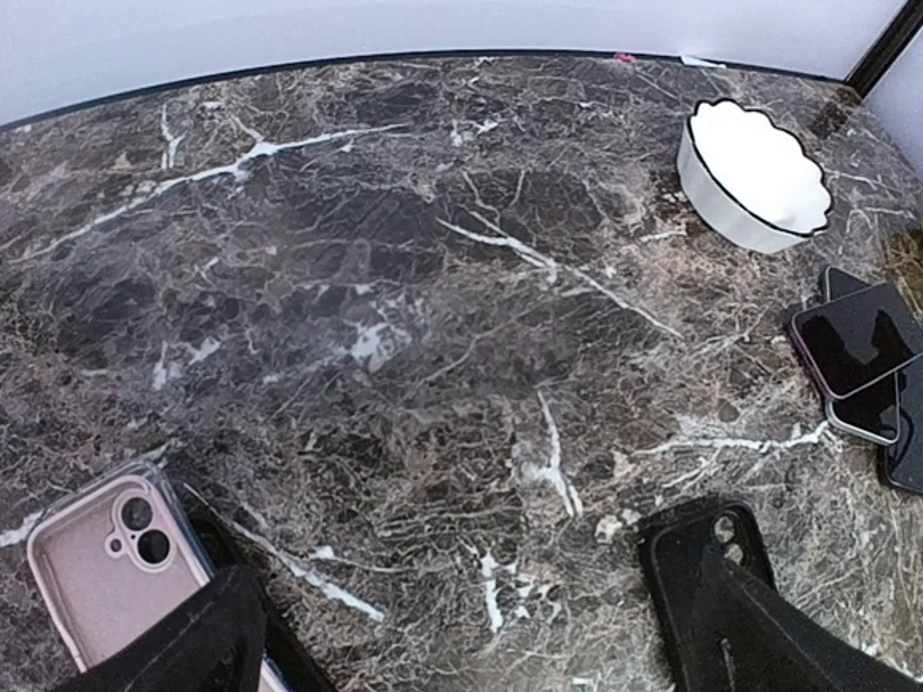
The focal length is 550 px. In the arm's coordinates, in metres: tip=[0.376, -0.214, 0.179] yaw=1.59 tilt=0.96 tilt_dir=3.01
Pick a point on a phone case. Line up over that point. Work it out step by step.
Phone case: pixel (106, 581)
Going straight down, the gripper lands at: (410, 600)
Error right in the image ~ -0.139 m
Error up in the image ~ -0.007 m (as if seen from straight overhead; perspective puts the point's pixel above the landing spot)
Image right, in the arm's axes = (cos(yaw), sin(yaw)) = (cos(1.59), sin(1.59)) = (-0.019, 1.000)
Image up, in the arm's axes = (-sin(yaw), cos(yaw)) = (-1.000, -0.019)
Move = error right * image right + error up * image up = -0.139 * (-0.019, 1.000) + (-0.007) * (-1.000, -0.019) = (0.010, -0.139) m
Goal = tip + move = (0.376, -0.214) + (0.010, -0.139) = (0.386, -0.353) m
Distance to move = sqrt(0.010**2 + (-0.139)**2) = 0.139 m
Lined up to begin with (within 0.02 m)? 0.139 >= 0.02, so no
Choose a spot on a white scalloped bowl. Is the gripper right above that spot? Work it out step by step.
White scalloped bowl: pixel (751, 180)
Going straight down, the gripper lands at: (410, 600)
Error right in the image ~ 0.267 m
Error up in the image ~ 0.294 m
Image right, in the arm's axes = (cos(yaw), sin(yaw)) = (cos(1.59), sin(1.59)) = (-0.019, 1.000)
Image up, in the arm's axes = (-sin(yaw), cos(yaw)) = (-1.000, -0.019)
Move = error right * image right + error up * image up = 0.267 * (-0.019, 1.000) + 0.294 * (-1.000, -0.019) = (-0.299, 0.261) m
Goal = tip + move = (0.376, -0.214) + (-0.299, 0.261) = (0.077, 0.047) m
Distance to move = sqrt((-0.299)**2 + 0.261**2) = 0.397 m
Lined up (within 0.02 m)? 0.397 >= 0.02, so no
